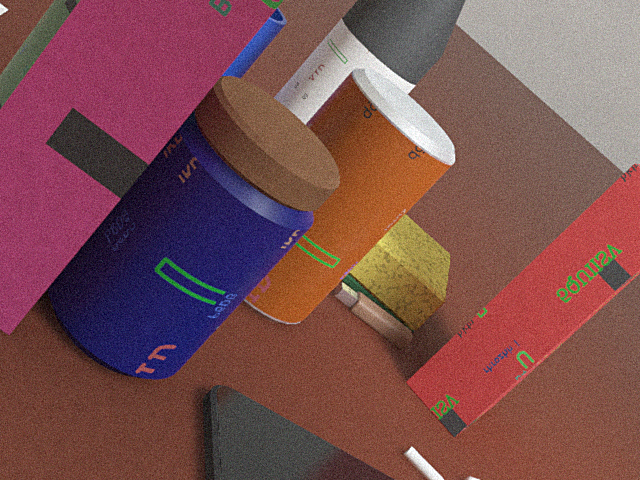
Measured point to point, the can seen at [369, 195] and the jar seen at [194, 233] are 13.7 centimeters apart.
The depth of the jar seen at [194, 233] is 32.5 centimeters.
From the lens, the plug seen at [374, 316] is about 55.9 centimeters away.
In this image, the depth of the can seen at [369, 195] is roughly 44.3 centimeters.
